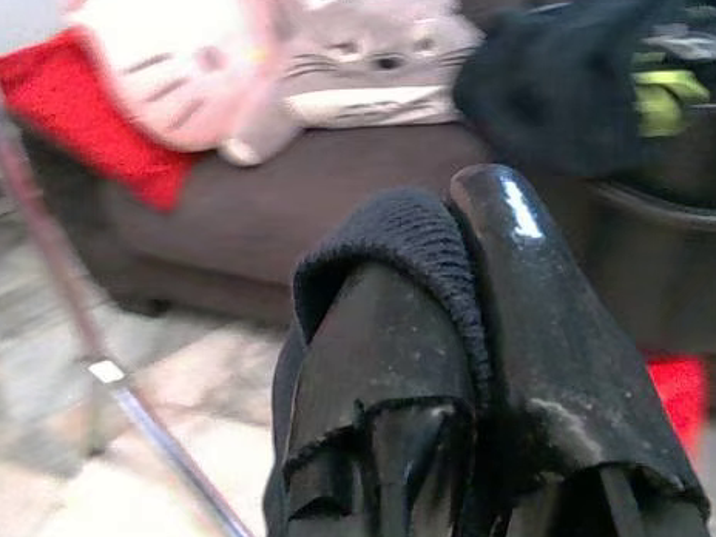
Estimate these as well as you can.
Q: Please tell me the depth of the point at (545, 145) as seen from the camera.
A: 0.487 m or so.
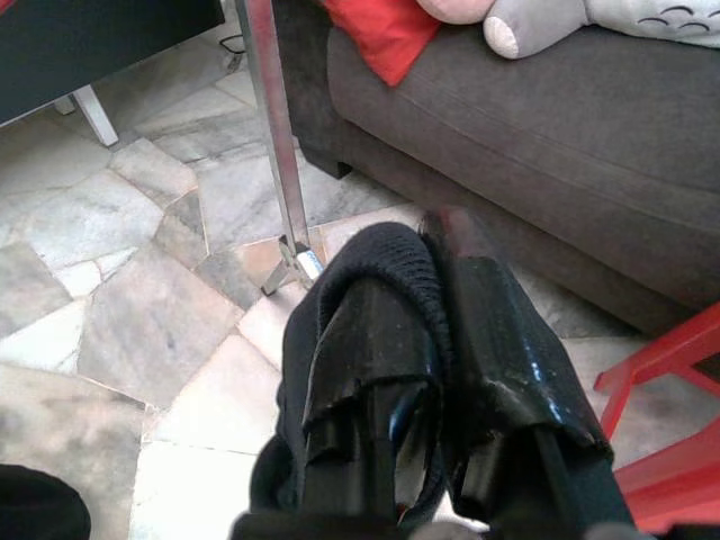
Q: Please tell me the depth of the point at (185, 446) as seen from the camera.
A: 0.738 m or so.
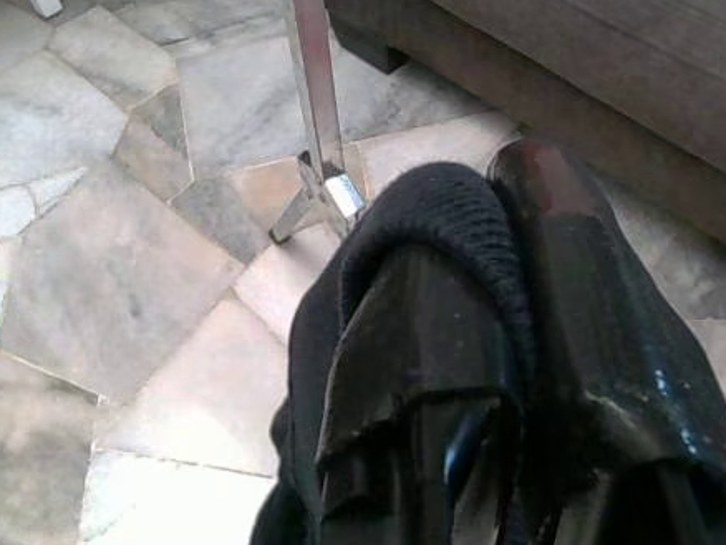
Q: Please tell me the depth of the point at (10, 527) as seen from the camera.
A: 0.757 m or so.
